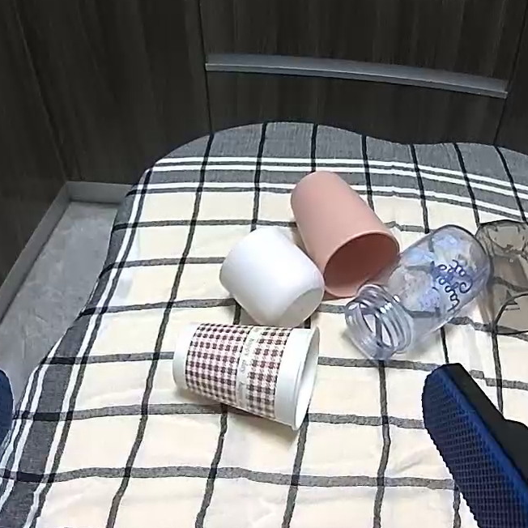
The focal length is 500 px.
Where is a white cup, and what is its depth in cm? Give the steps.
Pixel: (274, 282)
Edges: (236, 244), (309, 316)
Apparent size = sqrt((309 - 236)^2 + (316 - 244)^2) = 103 px
Physical size ≈ 8.2 cm
Depth = focal length * physical size / apparent size = 500 * 8.2 / 103 = 39.8 cm
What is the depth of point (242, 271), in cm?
38.4
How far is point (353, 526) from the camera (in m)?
0.280
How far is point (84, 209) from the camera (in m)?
1.265
